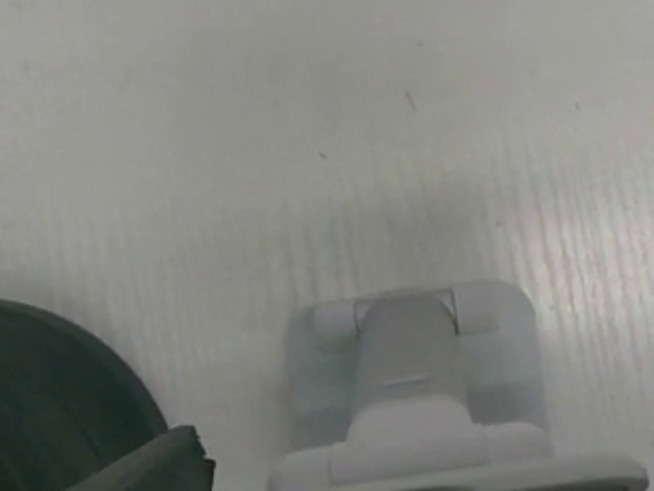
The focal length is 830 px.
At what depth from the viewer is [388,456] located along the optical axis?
12.4 centimetres

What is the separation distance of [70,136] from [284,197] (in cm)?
6.0

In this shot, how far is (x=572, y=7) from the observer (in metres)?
0.22

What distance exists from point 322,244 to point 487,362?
0.06 m

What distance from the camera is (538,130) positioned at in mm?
219

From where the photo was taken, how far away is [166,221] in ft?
0.76

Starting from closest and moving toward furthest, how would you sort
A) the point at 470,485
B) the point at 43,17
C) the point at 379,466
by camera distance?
the point at 470,485, the point at 379,466, the point at 43,17

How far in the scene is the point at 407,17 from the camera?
0.23m

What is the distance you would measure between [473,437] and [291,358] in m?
0.11

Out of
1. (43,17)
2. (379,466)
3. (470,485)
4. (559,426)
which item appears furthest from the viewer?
(43,17)

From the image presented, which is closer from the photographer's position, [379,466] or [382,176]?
[379,466]

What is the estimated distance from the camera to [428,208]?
222 millimetres

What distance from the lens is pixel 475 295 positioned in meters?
0.22

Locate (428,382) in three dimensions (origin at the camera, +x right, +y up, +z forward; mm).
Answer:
(18, -25, 147)

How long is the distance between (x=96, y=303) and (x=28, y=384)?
28mm

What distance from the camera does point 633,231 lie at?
0.21 meters

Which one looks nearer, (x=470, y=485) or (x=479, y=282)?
(x=470, y=485)

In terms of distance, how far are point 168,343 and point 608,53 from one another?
14.1 cm

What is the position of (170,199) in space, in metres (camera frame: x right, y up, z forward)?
(-0.041, 0.012, 0.232)

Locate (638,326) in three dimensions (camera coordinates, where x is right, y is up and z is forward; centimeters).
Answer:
(8.4, -2.1, 21.3)

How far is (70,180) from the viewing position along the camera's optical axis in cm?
23.6

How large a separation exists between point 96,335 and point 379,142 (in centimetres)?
9.3

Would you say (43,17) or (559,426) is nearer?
(559,426)
